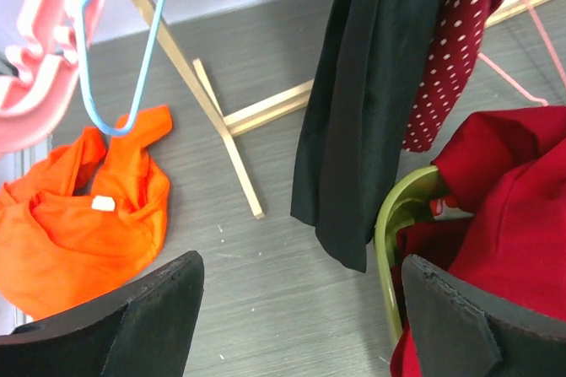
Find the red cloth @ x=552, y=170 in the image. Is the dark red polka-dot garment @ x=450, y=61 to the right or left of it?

left

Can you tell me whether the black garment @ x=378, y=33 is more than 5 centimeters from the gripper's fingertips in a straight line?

yes

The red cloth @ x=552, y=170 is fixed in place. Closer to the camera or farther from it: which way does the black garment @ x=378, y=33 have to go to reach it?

farther

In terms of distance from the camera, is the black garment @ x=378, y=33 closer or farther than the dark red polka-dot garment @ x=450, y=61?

closer

